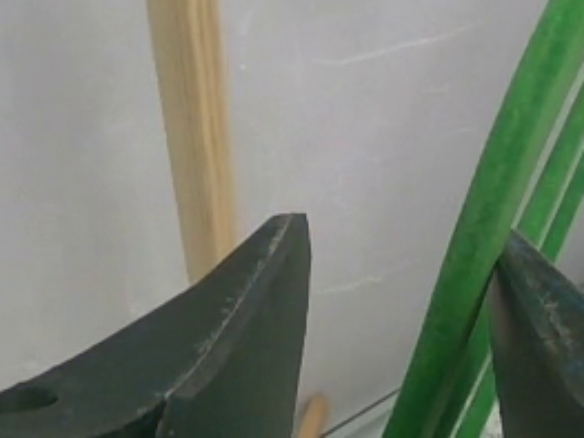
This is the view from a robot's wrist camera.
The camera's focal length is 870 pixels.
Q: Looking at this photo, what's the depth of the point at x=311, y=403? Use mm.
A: 668 mm or so.
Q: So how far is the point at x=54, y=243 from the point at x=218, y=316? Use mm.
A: Somewhere around 350 mm.
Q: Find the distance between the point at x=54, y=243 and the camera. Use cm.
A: Approximately 43.7 cm.
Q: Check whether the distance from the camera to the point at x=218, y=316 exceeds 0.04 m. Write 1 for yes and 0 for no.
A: 1
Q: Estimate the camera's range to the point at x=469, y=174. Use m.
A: 0.590 m, roughly.
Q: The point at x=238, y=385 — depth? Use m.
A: About 0.093 m.
